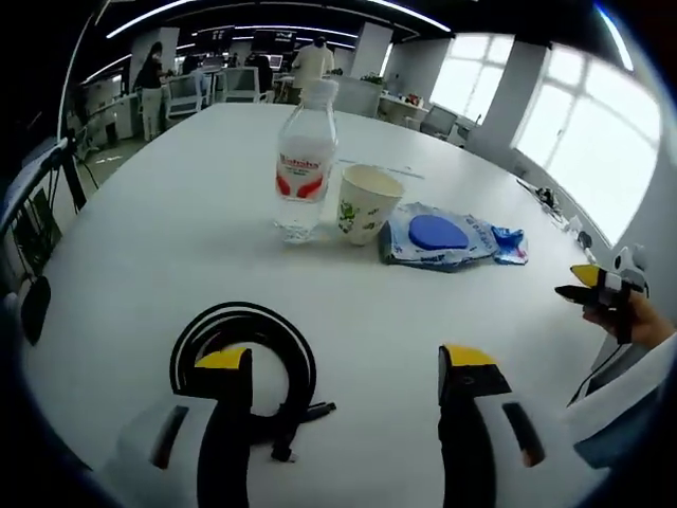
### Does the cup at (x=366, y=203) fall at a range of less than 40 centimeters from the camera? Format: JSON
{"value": true}

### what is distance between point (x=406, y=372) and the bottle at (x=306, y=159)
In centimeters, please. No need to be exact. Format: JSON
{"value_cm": 21}

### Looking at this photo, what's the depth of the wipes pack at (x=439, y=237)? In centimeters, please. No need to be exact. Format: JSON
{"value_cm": 31}

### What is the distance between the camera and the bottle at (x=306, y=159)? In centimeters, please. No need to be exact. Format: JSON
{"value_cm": 18}

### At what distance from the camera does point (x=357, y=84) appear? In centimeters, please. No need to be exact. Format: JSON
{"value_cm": 130}

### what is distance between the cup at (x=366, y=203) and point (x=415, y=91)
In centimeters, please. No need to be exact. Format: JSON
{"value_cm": 535}

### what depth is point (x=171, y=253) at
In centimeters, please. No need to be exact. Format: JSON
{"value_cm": 20}

